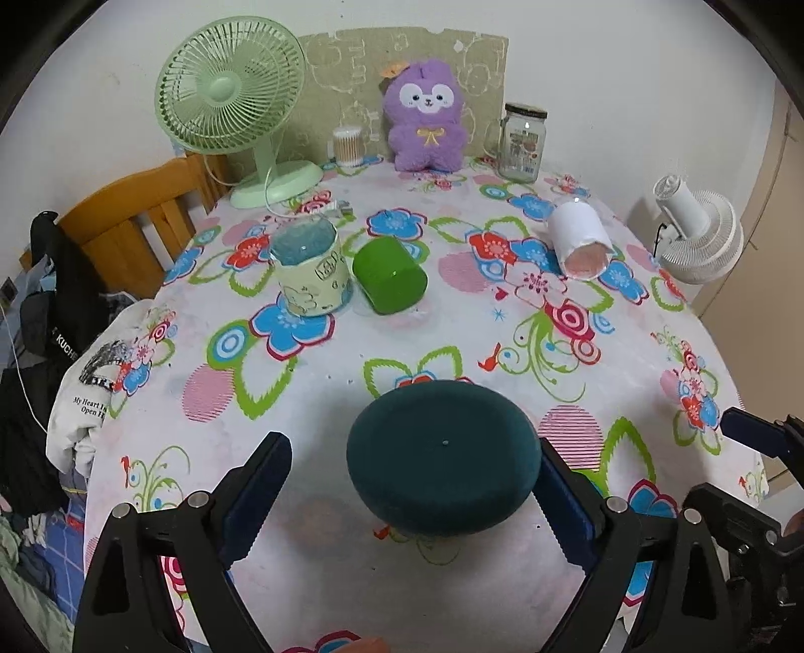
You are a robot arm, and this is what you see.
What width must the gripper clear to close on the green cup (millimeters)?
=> 47
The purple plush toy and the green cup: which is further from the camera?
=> purple plush toy
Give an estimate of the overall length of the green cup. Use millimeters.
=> 66
